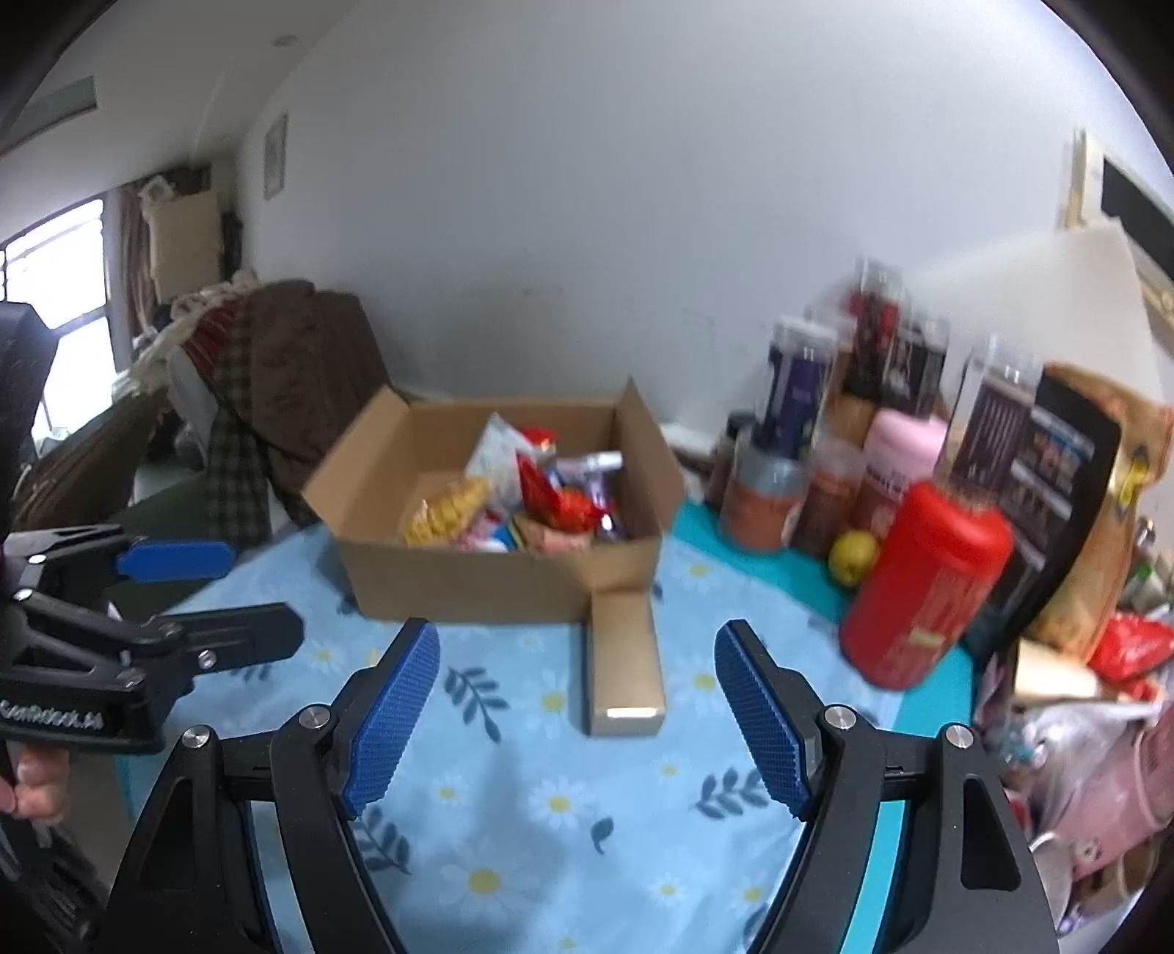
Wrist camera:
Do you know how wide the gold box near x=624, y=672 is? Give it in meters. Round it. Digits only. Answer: 0.05
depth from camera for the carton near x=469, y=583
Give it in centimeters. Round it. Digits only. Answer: 31
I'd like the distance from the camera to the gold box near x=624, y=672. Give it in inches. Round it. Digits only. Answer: 11
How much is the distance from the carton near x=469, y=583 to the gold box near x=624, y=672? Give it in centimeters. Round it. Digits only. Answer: 12
